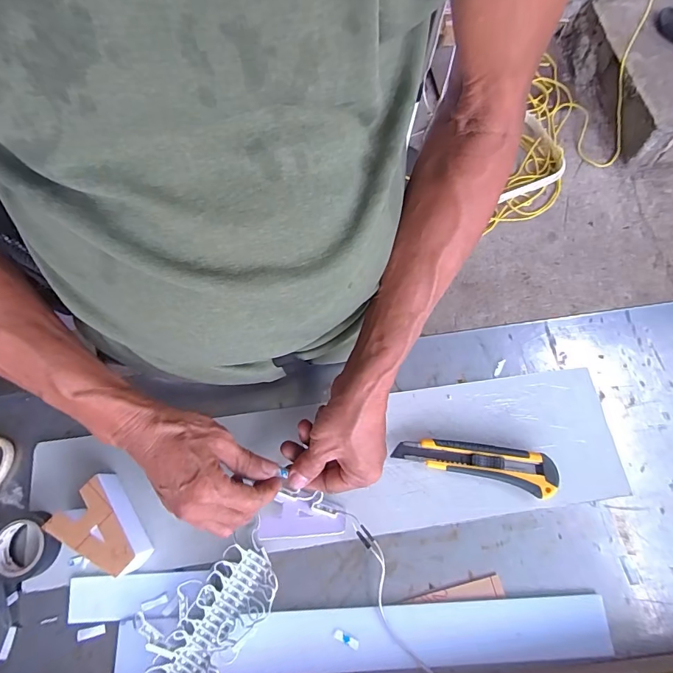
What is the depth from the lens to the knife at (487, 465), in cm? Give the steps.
Edges: (400, 442), (559, 486)
True size across the line of sight ≈ 17.0 cm
Size in pixels = √((559 − 400)² + (486 − 442)²) = 165 px
Focal length ≈ 410 px
Distance from the camera = focal length × true size ÷ size in pixels = 410 × 17.0 ÷ 165 = 42.2 cm
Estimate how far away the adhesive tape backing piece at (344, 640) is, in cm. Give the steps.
Edges: (334, 632), (359, 645)
True size across the line of sight ≈ 2.6 cm
Size in pixels = √((359 − 334)² + (645 − 632)²) = 28 px
Distance from the camera = focal length × true size ÷ size in pixels = 410 × 2.6 ÷ 28 = 38.1 cm
